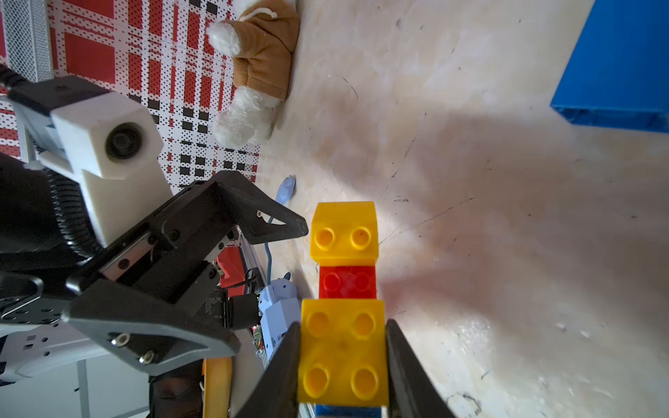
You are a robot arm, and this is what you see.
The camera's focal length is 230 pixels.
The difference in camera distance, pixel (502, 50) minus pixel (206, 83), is -45cm.
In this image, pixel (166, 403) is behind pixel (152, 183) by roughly 49cm.
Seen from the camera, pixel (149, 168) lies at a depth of 15cm.
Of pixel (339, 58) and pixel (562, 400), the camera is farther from pixel (339, 58).
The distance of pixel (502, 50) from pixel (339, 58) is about 21cm.
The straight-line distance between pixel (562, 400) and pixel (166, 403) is 90cm.
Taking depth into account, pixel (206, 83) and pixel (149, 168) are 55cm apart.
